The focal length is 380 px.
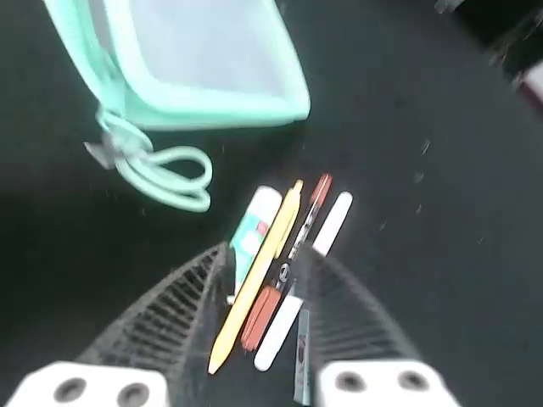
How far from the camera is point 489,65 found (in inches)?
15.13

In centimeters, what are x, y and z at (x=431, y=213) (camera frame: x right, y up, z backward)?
(12.2, -0.8, -31.6)

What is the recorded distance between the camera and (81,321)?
0.222 meters

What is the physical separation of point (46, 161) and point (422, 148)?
11.19 inches

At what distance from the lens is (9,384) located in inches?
8.01

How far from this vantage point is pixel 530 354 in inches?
12.21

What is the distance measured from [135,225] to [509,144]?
33.8cm

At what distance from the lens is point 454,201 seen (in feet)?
1.070

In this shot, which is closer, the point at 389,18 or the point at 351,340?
the point at 351,340

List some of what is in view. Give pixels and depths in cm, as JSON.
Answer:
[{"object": "reddish-brown pen", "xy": [319, 192], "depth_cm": 29.0}, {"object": "stationery", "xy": [275, 255], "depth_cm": 26.3}, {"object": "yellow pen", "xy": [259, 283], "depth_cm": 24.9}, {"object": "white pen", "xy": [331, 223], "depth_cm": 28.3}, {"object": "mint-and-white stick", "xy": [255, 225], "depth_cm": 25.7}]

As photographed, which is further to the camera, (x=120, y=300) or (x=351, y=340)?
(x=120, y=300)

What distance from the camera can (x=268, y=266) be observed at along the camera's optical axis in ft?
0.835

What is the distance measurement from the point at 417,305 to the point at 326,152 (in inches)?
5.38

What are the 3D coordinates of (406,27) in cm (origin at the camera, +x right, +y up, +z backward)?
(11.7, 16.7, -36.4)

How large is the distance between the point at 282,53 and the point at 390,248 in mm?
177

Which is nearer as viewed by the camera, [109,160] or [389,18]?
[109,160]

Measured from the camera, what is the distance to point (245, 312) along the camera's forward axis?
24.5cm

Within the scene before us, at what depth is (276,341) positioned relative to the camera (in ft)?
0.818
